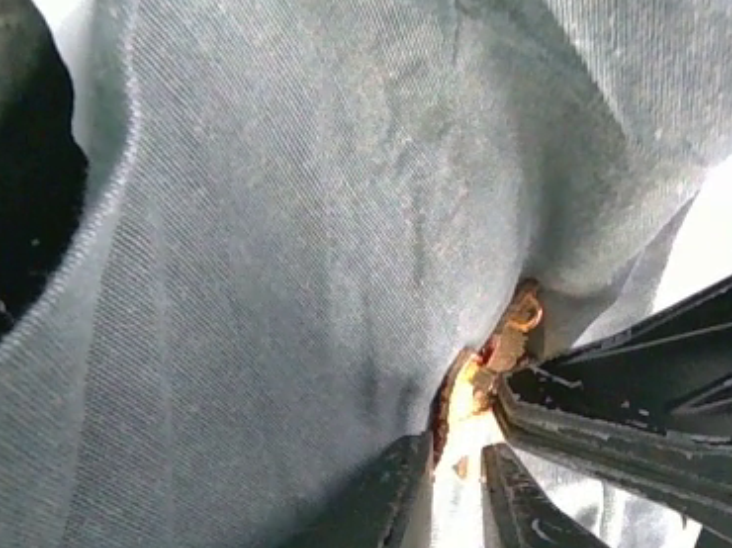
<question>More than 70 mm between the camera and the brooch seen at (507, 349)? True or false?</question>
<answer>True.</answer>
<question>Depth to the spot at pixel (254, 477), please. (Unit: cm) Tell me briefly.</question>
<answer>The camera is separated from the spot at pixel (254, 477) by 10.7 cm.</answer>
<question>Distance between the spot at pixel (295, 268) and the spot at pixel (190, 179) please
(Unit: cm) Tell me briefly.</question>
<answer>The spot at pixel (295, 268) and the spot at pixel (190, 179) are 2.1 cm apart.</answer>
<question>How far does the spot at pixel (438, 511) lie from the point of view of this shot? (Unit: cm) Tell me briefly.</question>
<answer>The distance between the lens and the spot at pixel (438, 511) is 15.6 cm.</answer>
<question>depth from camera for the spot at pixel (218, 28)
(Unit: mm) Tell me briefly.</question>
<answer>The distance between the lens and the spot at pixel (218, 28) is 85 mm.</answer>
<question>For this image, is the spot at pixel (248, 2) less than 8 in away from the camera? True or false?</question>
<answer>True.</answer>
